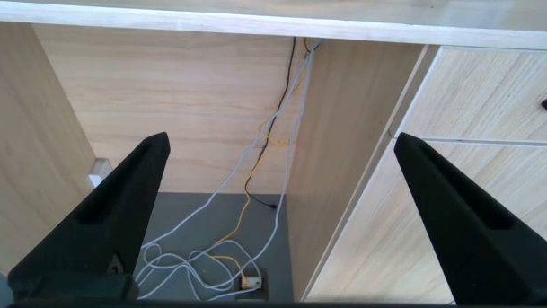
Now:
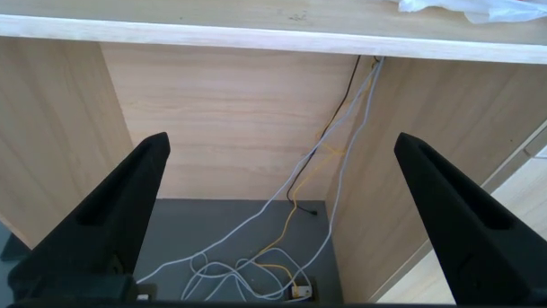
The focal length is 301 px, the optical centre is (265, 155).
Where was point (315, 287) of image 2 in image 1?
[266, 279]
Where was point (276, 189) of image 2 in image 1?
[234, 182]
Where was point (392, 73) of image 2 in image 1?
[322, 63]
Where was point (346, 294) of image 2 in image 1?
[295, 286]
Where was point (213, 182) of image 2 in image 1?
[171, 175]
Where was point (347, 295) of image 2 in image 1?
[295, 288]
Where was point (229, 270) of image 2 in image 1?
[181, 261]
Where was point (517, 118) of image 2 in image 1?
[385, 100]
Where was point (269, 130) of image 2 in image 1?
[217, 122]
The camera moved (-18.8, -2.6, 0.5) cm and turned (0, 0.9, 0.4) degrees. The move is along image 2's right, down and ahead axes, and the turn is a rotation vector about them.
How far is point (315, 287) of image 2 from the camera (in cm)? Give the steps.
Same point in image 1: (266, 279)
Lens distortion: small
With the camera's turn undone = (266, 279) rotated by (0, -0.9, -0.4) degrees = (262, 279)
Parallax in x = 262 - 315 = -53 px
Pixels from centre = 262 - 265 = -3 px
Depth = (focal length * move right - pixels from centre * move ahead) / parallax = (301 * (-18.8) - (-3) * 0.5) / (-53) = (-5658.8 - (-1.5)) / (-53) = -5657.3 / (-53) = 106.7 cm
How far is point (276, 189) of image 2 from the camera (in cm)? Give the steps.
Same point in image 1: (234, 182)
Lens distortion: small
With the camera's turn undone = (234, 182) rotated by (0, -0.9, -0.4) degrees = (229, 182)
Parallax in x = 229 - 276 = -47 px
Pixels from centre = 229 - 265 = -36 px
Depth = (focal length * move right - pixels from centre * move ahead) / parallax = (301 * (-18.8) - (-36) * 0.5) / (-47) = (-5658.8 - (-18)) / (-47) = -5640.8 / (-47) = 120.0 cm
